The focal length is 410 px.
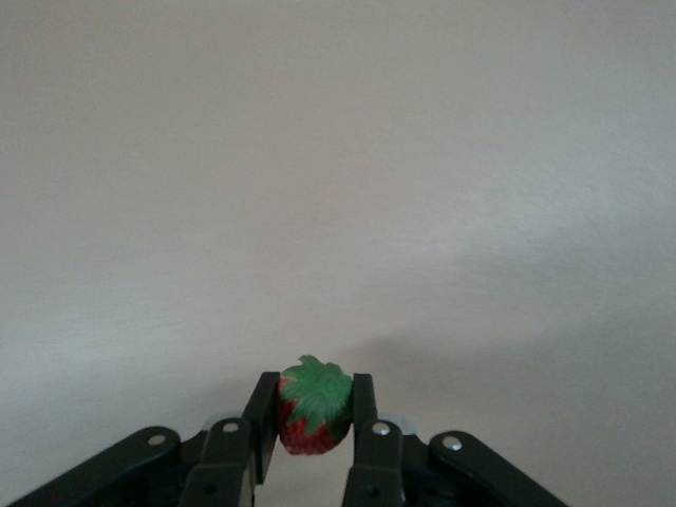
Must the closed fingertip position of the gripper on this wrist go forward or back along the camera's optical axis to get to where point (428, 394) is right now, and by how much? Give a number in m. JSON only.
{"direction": "forward", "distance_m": 0.054}

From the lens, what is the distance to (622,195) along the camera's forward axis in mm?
235

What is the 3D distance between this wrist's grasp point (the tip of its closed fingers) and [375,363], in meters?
0.063

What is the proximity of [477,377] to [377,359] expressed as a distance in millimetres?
55

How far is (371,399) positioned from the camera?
139 millimetres

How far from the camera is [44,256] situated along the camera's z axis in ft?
0.739

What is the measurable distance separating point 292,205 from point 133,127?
0.104m

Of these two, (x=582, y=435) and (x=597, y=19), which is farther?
(x=597, y=19)

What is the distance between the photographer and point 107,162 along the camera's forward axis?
23.3cm

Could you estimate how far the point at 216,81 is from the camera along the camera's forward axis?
0.788 ft

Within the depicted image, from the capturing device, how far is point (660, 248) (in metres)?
0.231

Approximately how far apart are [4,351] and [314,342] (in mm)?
166

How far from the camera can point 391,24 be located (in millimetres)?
247

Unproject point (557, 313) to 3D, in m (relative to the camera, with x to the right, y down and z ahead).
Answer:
(0.119, 0.030, 0.225)

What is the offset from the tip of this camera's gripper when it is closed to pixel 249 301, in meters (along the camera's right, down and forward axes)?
(-0.040, -0.039, 0.059)

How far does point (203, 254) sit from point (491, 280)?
161 mm

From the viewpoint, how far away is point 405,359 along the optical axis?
0.723 ft

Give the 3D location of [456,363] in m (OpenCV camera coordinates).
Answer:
(0.062, 0.057, 0.221)

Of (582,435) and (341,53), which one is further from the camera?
(341,53)

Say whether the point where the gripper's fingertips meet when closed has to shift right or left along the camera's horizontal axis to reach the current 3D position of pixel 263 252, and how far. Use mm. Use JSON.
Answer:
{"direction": "left", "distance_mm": 33}

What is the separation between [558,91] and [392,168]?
11.2cm

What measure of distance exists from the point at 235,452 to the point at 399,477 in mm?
44

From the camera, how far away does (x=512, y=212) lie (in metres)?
0.232

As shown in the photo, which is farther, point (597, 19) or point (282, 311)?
point (597, 19)

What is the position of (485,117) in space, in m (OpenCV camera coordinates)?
(0.085, -0.083, 0.240)
